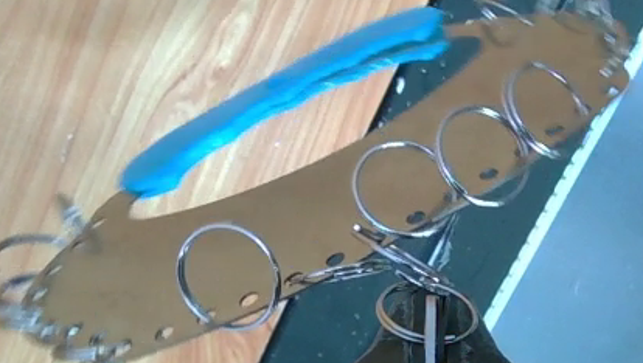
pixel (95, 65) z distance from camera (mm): 283
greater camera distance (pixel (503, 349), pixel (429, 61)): pixel (503, 349)
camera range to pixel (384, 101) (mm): 325
